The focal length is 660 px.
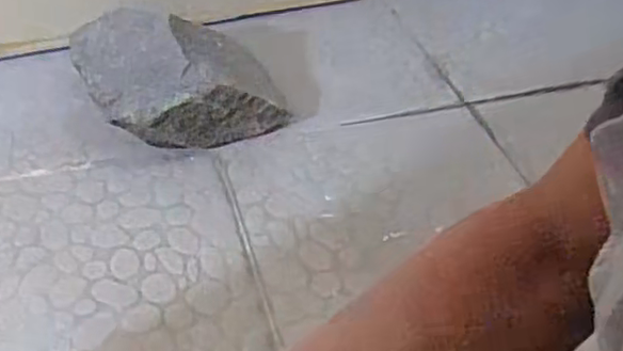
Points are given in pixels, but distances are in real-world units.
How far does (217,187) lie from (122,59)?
6.43 inches

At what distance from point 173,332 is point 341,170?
25.5cm

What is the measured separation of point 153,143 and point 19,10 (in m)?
0.326

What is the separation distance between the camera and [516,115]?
0.792m

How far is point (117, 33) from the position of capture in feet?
2.157

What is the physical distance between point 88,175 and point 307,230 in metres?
0.236

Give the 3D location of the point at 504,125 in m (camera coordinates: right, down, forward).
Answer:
(0.206, -0.056, 0.775)

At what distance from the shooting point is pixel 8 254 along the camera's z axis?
594 millimetres

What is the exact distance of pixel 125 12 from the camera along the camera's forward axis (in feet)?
2.207

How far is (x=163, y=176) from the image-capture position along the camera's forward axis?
0.690 m

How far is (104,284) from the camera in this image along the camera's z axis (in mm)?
587

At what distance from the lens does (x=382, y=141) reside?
0.752 metres

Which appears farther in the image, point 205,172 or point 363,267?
point 205,172

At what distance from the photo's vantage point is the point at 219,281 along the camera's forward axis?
1.986 ft

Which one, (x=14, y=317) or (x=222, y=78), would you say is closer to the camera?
(x=14, y=317)

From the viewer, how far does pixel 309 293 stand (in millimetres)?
607

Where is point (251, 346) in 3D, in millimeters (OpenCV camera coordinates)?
(-52, 143, 560)

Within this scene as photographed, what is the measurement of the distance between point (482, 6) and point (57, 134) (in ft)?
1.960

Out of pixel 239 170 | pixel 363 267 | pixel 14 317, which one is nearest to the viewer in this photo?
pixel 14 317

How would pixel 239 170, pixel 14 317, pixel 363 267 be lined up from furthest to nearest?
pixel 239 170, pixel 363 267, pixel 14 317

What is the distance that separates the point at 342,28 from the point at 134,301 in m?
0.506

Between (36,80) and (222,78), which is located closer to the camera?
(222,78)

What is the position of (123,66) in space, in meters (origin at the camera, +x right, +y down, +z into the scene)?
(-0.189, -0.110, 0.644)
